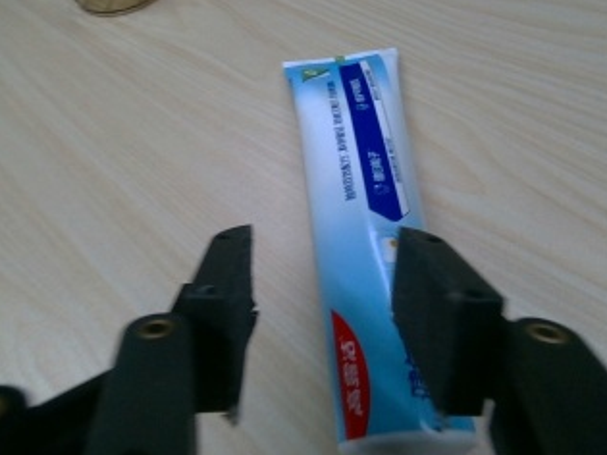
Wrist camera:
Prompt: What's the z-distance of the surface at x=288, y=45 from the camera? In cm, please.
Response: Maybe 23.7 cm.

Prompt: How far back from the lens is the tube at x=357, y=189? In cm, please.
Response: Close to 16.5 cm.

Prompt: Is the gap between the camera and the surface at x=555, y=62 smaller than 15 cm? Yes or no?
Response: no

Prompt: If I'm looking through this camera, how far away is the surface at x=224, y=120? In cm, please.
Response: The camera is 21.2 cm from the surface at x=224, y=120.

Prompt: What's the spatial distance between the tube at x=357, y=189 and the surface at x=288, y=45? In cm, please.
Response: About 11.8 cm apart.

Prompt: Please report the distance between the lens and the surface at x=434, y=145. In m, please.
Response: The surface at x=434, y=145 sits about 0.192 m away.

